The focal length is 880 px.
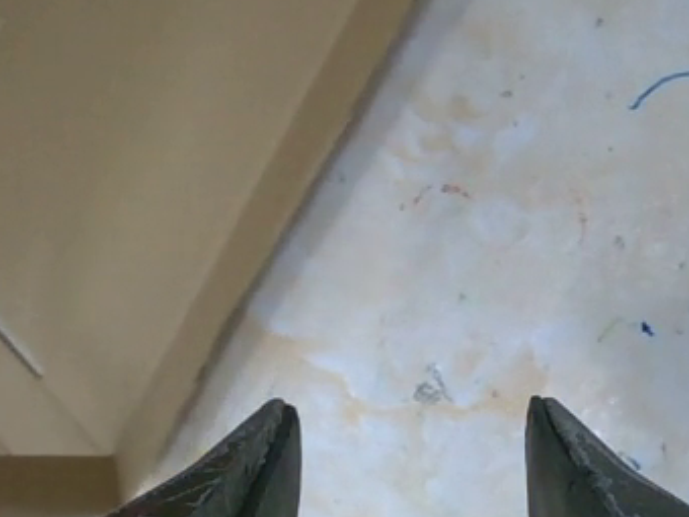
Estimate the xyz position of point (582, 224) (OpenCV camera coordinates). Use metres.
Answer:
(0.060, -0.009, 0.217)

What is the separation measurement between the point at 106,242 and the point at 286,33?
0.316ft

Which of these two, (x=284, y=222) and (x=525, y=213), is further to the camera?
(x=284, y=222)

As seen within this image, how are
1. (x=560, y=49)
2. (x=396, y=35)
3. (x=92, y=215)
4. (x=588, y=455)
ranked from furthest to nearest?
(x=92, y=215) > (x=396, y=35) > (x=560, y=49) > (x=588, y=455)

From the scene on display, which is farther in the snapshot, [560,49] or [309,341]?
[309,341]

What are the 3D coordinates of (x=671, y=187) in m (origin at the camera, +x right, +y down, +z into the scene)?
(0.079, -0.017, 0.205)

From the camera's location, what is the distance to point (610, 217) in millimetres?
213

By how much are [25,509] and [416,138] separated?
0.604 ft

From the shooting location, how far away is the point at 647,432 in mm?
210

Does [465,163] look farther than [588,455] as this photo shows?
Yes

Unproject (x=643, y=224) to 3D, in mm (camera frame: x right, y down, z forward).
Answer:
(73, -8, 209)

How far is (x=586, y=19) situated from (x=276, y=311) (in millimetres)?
122

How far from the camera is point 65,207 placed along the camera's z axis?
0.311 metres

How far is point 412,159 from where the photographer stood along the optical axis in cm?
24.1

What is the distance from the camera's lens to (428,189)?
0.239 metres

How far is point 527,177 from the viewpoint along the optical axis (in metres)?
0.224

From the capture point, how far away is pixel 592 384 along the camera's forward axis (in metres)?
0.217

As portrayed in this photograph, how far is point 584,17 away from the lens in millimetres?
214

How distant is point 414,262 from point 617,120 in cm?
6.7

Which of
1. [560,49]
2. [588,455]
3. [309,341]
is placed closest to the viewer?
[588,455]

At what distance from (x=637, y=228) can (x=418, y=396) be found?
77mm

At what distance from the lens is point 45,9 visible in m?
0.309

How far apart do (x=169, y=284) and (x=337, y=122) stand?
8.1cm
